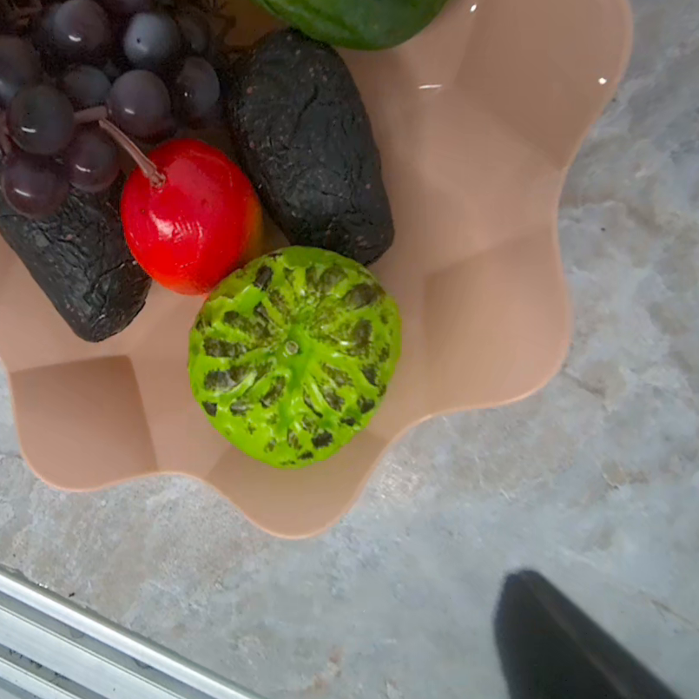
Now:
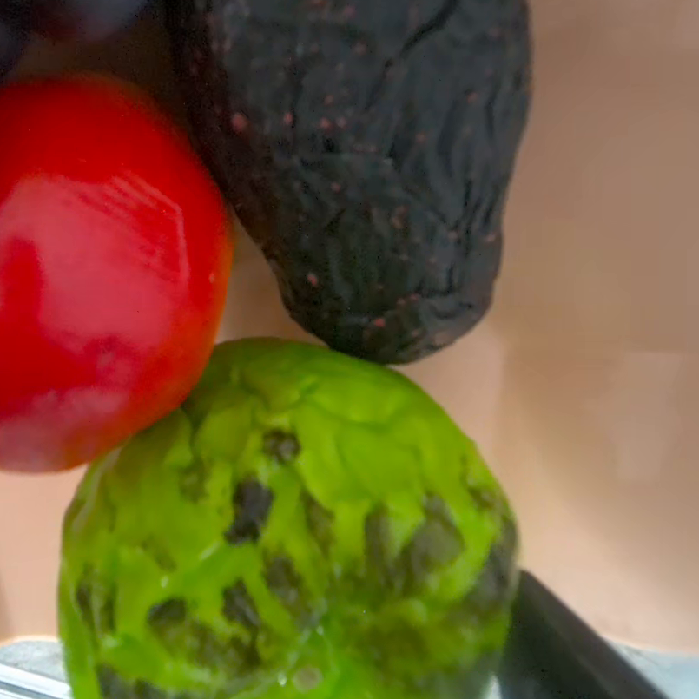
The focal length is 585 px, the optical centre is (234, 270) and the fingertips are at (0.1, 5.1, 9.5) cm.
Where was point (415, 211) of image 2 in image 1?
[325, 171]
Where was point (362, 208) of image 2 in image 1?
[301, 172]
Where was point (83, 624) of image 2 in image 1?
[197, 331]
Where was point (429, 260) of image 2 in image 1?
[338, 194]
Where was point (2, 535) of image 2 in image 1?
[151, 402]
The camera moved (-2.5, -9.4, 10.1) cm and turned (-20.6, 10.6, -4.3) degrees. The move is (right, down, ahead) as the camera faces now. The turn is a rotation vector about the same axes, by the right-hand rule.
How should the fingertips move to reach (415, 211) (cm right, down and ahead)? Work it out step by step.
In image 1: (325, 171)
Lens distortion: small
With the camera's turn undone = (325, 171) rotated by (20.6, -10.6, 4.3) degrees = (237, -63)
Disparity in y = -63 - 211 = -274 px
Pixels from centre = -63 - 270 = -333 px
Depth = (focal length · move down - pixels from centre · move ahead) / disparity = (585 · (-9.4) - (-333) · 10.1) / (-274) = (-5499 - (-3363.3)) / (-274) = -2135.7 / (-274) = 7.8 cm
Right of the camera = (x - centre x) · depth / focal length = (415 - 234) · 7.8 / 585 = 2.4 cm
Down from the camera = (y - centre y) · depth / focal length = (211 - 270) · 7.8 / 585 = -0.8 cm
From the fingertips = (right, down, depth) - fingertips = (2.4, -0.8, 7.8) - (0.1, 5.1, 9.5) = (2.3, -5.9, -1.7) cm
Is that point where the fingertips would close? no
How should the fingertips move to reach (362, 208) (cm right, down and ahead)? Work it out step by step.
In image 1: (301, 172)
Lens distortion: small
With the camera's turn undone = (301, 172) rotated by (20.6, -10.6, 4.3) degrees = (210, -66)
Disparity in y = -66 - 208 = -274 px
Pixels from centre = -66 - 270 = -336 px
Depth = (focal length · move down - pixels from centre · move ahead) / disparity = (585 · (-9.4) - (-336) · 10.1) / (-274) = (-5499 - (-3393.6)) / (-274) = -2105.4 / (-274) = 7.7 cm
Right of the camera = (x - centre x) · depth / focal length = (362 - 234) · 7.7 / 585 = 1.7 cm
Down from the camera = (y - centre y) · depth / focal length = (208 - 270) · 7.7 / 585 = -0.8 cm
From the fingertips = (right, down, depth) - fingertips = (1.7, -0.8, 7.7) - (0.1, 5.1, 9.5) = (1.6, -5.9, -1.8) cm
Is that point where the fingertips would close? no
